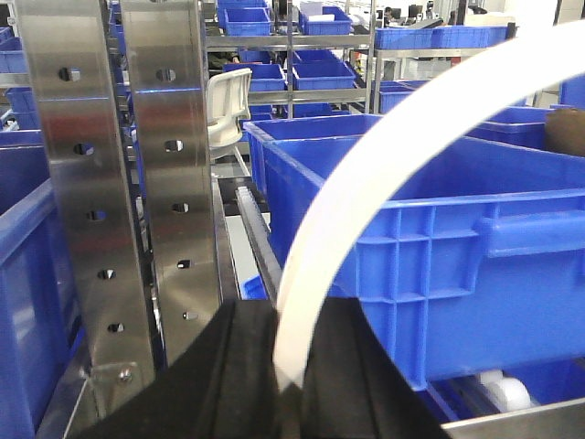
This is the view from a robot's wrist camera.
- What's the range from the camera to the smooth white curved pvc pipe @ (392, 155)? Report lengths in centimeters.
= 9
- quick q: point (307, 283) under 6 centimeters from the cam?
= no
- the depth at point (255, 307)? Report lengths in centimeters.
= 10
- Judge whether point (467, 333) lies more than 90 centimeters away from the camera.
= no
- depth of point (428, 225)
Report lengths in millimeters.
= 337
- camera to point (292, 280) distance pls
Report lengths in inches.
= 4
